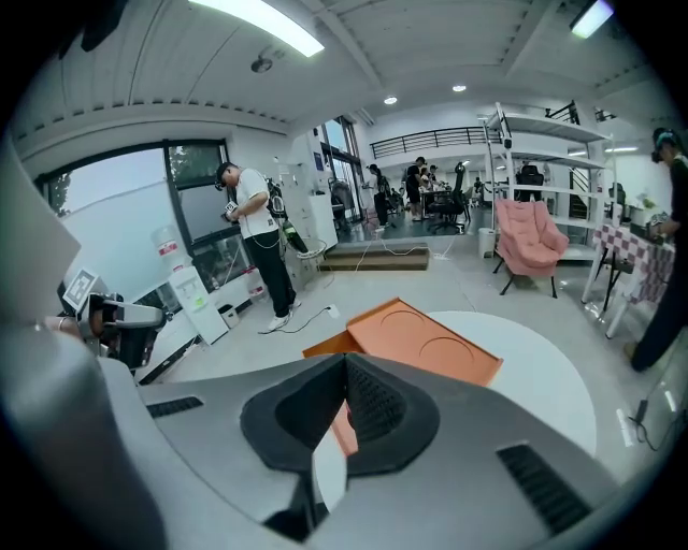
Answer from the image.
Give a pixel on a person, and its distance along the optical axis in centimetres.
(255,242), 143 centimeters
